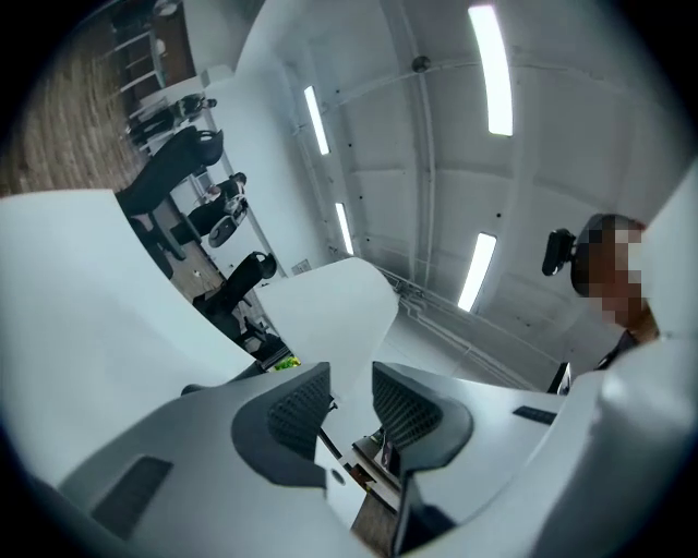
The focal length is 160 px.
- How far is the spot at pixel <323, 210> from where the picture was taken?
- 392 centimetres
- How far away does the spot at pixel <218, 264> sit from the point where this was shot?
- 314 centimetres
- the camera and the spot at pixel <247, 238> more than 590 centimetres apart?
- no
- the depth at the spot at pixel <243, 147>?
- 243 centimetres
